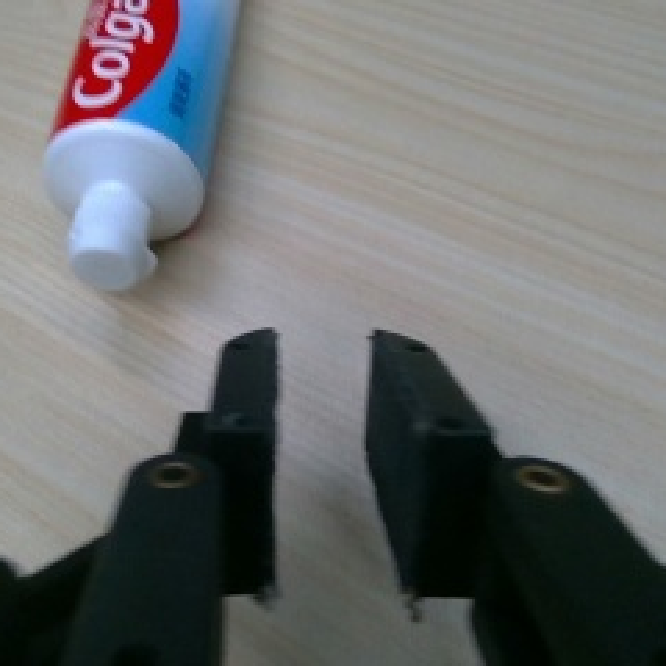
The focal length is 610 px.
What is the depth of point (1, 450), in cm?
13.7
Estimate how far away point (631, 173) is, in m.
0.170
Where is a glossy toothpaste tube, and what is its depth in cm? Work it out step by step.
Pixel: (131, 148)
Edge pixels: (57, 123), (212, 153)
Apparent span = √((212 − 57)² + (153 − 123)²) = 158 px
Actual span ≈ 3.6 cm
Depth = focal length × actual span / apparent span = 610 × 3.6 / 158 = 13.9 cm
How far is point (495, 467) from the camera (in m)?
0.070
